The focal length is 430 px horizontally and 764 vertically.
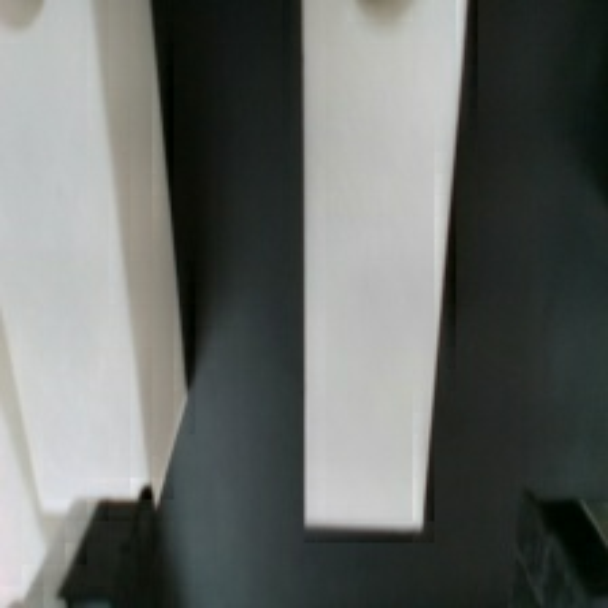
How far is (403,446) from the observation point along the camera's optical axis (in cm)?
10.4

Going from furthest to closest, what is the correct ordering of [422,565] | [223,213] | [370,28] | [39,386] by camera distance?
[422,565]
[223,213]
[39,386]
[370,28]

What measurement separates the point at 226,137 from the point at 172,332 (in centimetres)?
3.6

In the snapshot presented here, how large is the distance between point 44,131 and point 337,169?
6.0cm

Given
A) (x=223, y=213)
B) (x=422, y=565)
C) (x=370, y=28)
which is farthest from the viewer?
(x=422, y=565)

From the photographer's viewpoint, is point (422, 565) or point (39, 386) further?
point (422, 565)

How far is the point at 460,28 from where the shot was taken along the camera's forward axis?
8.1 cm

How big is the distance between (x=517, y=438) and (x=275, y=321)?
8.1cm

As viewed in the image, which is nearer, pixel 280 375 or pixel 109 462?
pixel 109 462

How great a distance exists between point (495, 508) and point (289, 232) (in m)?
0.089

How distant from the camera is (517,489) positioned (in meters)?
0.145

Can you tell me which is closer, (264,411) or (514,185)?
(514,185)

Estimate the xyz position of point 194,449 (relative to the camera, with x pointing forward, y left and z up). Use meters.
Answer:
(0.144, 0.038, -0.028)

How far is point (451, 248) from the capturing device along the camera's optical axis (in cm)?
12.4

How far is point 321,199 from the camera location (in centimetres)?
8.9

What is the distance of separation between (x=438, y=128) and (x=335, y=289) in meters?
0.028

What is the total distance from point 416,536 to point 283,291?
7.0 centimetres

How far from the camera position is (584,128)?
11.4 centimetres

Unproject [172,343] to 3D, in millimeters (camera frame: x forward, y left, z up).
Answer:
(126, 40, -7)

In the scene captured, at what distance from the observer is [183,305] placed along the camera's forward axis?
13.1 centimetres

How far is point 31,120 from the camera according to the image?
87 mm

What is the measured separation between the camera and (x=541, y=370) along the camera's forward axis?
0.437ft

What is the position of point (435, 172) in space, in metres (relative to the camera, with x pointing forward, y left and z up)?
(0.087, -0.026, 0.014)
